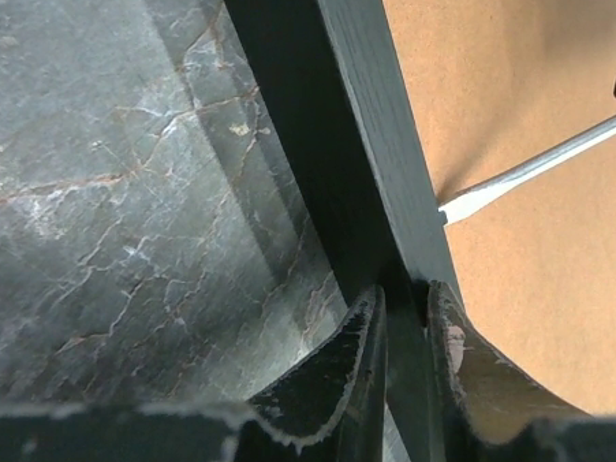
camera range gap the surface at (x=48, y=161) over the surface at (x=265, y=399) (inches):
0.9
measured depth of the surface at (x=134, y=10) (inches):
4.3
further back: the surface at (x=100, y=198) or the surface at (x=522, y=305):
surface at (x=522, y=305)
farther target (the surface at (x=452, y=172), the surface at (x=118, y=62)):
surface at (x=452, y=172)
